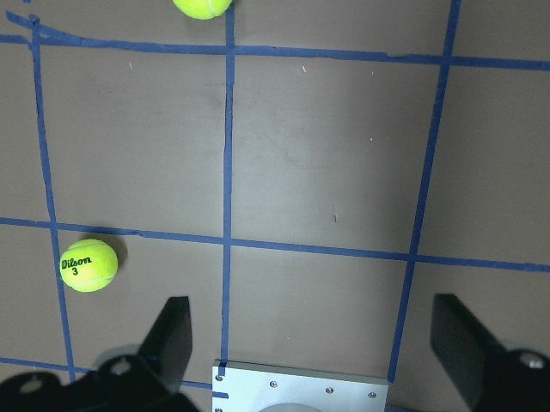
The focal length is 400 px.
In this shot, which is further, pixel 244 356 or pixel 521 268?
pixel 244 356

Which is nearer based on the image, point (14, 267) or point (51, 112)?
point (51, 112)

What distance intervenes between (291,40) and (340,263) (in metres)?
0.277

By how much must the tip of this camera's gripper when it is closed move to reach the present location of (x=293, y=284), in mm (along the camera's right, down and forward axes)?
(4, 68, 378)

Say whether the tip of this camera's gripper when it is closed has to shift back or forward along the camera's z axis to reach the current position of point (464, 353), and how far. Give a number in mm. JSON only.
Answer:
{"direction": "back", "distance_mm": 42}

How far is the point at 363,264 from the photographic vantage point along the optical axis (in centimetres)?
51.9

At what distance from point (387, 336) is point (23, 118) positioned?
55.0cm

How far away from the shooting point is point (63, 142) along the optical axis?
505mm

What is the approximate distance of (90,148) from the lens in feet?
1.654

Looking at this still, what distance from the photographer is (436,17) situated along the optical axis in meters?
0.426

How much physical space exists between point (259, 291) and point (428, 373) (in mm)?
263

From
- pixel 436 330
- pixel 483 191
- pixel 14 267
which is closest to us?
pixel 436 330

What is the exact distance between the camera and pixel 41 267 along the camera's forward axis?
564mm

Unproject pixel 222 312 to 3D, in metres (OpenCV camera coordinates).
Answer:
(-0.083, 0.150, 0.560)

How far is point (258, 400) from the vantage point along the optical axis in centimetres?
58.6

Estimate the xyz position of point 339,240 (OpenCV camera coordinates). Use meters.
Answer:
(0.073, 0.046, 0.512)

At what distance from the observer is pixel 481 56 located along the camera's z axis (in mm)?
433

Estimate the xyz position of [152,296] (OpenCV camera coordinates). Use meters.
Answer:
(-0.181, 0.129, 0.562)

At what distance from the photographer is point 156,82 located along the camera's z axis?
0.473 m

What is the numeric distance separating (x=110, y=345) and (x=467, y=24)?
0.628 m

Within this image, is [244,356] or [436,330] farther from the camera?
[244,356]

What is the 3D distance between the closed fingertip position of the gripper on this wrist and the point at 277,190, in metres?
0.345

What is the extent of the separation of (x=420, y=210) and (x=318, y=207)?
0.124 meters

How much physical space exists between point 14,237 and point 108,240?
0.450 feet

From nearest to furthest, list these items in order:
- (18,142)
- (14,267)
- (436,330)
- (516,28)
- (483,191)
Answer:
(436,330)
(516,28)
(483,191)
(18,142)
(14,267)

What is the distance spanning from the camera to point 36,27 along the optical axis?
1.526 feet

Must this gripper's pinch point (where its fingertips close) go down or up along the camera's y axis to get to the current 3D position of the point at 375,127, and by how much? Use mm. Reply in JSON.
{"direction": "up", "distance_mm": 128}
